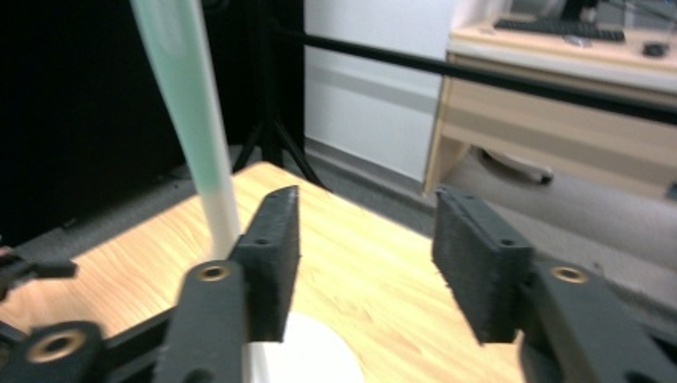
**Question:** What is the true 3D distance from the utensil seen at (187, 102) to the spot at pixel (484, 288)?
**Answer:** 0.107m

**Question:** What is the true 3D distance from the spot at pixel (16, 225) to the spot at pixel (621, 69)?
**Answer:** 2.063m

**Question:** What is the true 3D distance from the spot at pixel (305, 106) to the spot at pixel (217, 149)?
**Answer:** 1.807m

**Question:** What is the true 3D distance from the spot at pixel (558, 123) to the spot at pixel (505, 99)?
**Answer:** 0.200m

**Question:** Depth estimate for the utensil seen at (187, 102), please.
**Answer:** 0.119m

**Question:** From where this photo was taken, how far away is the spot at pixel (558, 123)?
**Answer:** 1.232m

